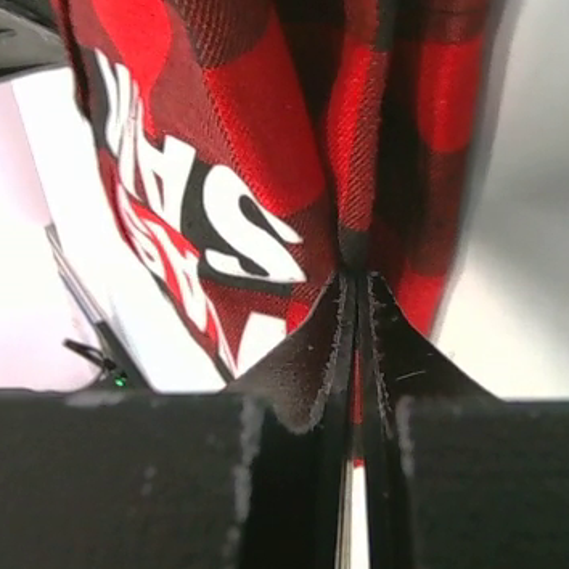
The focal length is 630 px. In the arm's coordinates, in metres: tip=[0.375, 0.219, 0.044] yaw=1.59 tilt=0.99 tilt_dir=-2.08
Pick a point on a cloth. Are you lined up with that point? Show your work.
Cloth: at (269, 12)
Going straight down, the gripper lands at: (413, 244)
Gap right in the picture ≈ -0.017 m
Gap up in the picture ≈ 0.058 m
Picture right, in the arm's axes = (cos(yaw), sin(yaw)) = (cos(1.59), sin(1.59)) = (-0.019, 1.000)
Picture up, in the arm's axes = (-sin(yaw), cos(yaw)) = (-1.000, -0.019)
Move = gap right × picture right + gap up × picture up = -0.017 × (-0.019, 1.000) + 0.058 × (-1.000, -0.019) = (-0.058, -0.018) m
New position = tip + move = (0.375, 0.219) + (-0.058, -0.018) = (0.317, 0.201) m
Length of the move = √((-0.058)² + (-0.018)²) = 0.061 m
Lined up (within 0.02 m)? 0.061 ≥ 0.02, so no
